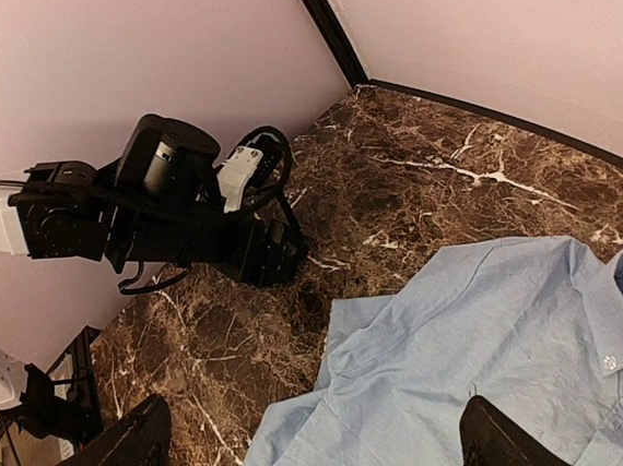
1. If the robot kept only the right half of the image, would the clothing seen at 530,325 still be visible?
yes
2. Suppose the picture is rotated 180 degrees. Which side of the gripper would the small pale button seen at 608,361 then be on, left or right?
left
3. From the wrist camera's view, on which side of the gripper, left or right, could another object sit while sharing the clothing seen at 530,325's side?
right
